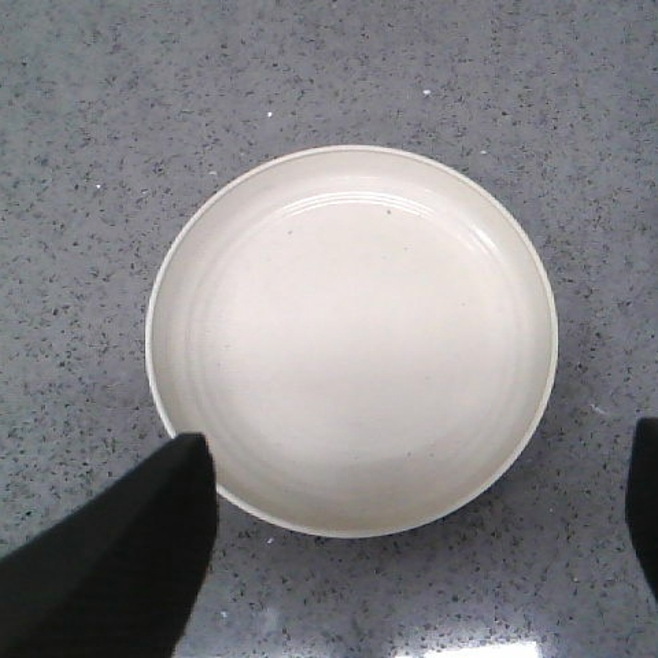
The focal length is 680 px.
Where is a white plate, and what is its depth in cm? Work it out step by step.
Position in the image: (354, 343)
Edges: (224, 187), (481, 492)
Size in the image = √((481 − 224)² + (492 − 187)²) = 399 px
Physical size ≈ 19.8 cm
Distance from the camera = focal length × physical size / size in the image = 680 × 19.8 / 399 = 33.7 cm
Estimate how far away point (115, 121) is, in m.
0.39
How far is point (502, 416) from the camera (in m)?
0.33
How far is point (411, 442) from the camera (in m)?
0.33
